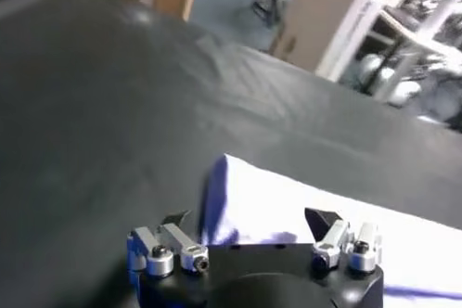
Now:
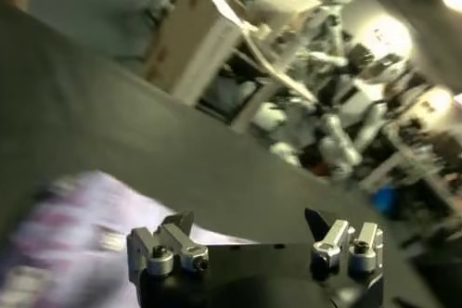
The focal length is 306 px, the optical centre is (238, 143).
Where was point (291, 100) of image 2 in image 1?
[430, 68]
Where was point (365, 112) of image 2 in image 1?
out of view
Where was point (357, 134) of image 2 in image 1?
out of view
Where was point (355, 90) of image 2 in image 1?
out of view
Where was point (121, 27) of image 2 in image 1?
[237, 25]
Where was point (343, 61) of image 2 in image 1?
out of view
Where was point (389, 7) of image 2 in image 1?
out of view
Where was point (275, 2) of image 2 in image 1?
out of view
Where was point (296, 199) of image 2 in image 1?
out of view
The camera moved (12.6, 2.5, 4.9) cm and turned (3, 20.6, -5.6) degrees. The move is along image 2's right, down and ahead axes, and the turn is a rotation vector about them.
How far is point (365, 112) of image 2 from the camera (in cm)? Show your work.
Same point in image 1: out of view, so can't triangulate
Depth: about 198.0 cm
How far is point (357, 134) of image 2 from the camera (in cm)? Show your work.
Same point in image 1: out of view, so can't triangulate
Depth: about 197.6 cm
